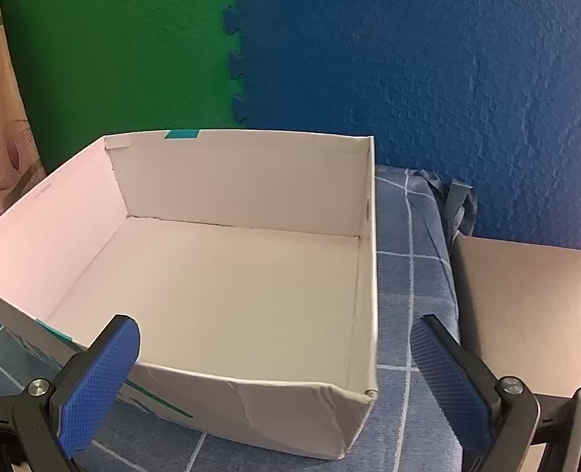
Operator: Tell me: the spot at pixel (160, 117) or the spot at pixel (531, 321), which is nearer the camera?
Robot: The spot at pixel (531, 321) is nearer the lens.
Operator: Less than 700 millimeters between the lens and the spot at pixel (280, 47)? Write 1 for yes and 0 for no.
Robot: 1
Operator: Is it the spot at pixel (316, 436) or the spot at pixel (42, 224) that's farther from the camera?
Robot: That's the spot at pixel (42, 224).
